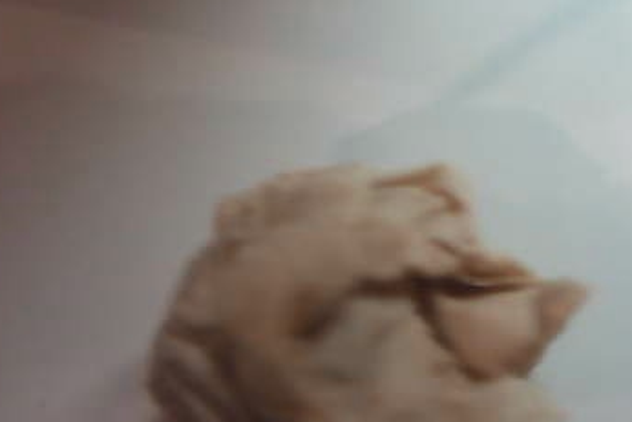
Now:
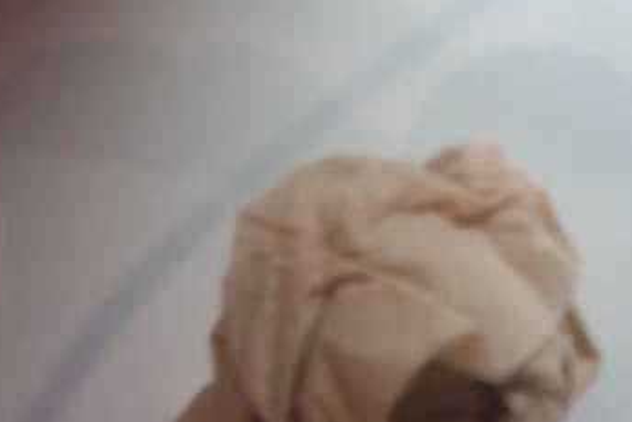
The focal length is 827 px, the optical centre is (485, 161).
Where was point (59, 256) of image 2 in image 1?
[238, 133]
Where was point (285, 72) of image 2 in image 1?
out of view
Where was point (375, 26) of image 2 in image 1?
out of view
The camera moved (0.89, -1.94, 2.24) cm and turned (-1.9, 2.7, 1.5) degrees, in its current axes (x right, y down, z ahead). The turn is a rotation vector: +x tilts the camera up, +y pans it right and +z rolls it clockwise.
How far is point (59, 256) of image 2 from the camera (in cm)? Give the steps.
Match in image 1: (238, 133)
Lens distortion: small
With the camera's turn undone = (238, 133) rotated by (1.9, -2.7, -1.5) degrees = (193, 112)
Parallax in y = 112 − 256 = -144 px
Pixels from centre = 112 − 161 = -49 px
Depth = (focal length × move down − pixels from centre × move ahead) / parallax = (827 × (-1.94) − (-49) × 2.24) / (-144) = (-1604.38 − (-109.76)) / (-144) = -1494.62 / (-144) = 10.4 cm
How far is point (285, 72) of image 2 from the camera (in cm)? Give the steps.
Match in image 1: out of view, so can't triangulate
Depth by eye ≈ 11.1 cm
